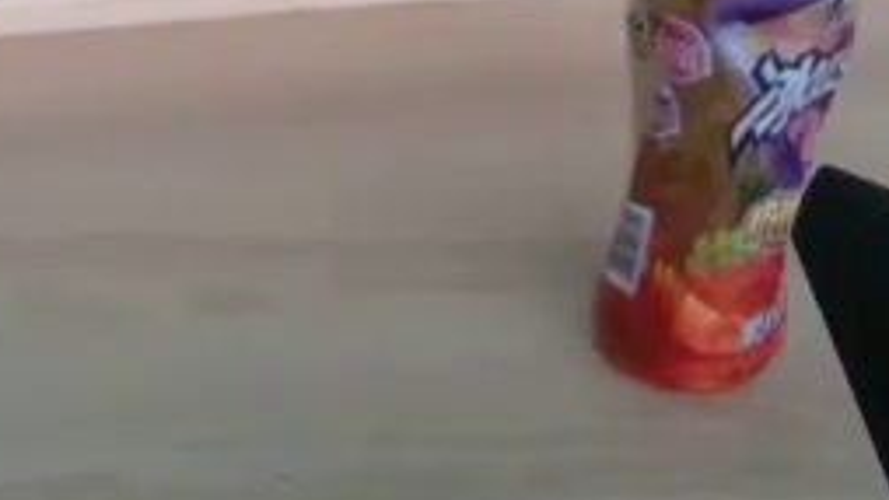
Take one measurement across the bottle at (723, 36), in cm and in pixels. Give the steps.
Physical size: about 5.9 cm
Edge pixels: (629, 23), (848, 54)
Size in the image = sqrt((848 - 629)^2 + (54 - 23)^2) = 221 px
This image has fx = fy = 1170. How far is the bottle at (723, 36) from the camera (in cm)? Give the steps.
Distance from the camera = focal length * physical size / size in the image = 1170 * 5.9 / 221 = 31.2 cm
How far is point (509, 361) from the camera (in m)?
0.409
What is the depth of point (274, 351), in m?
0.421
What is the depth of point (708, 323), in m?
0.373
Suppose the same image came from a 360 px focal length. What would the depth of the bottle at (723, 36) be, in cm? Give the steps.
Distance from the camera = focal length * physical size / size in the image = 360 * 5.9 / 221 = 9.6 cm
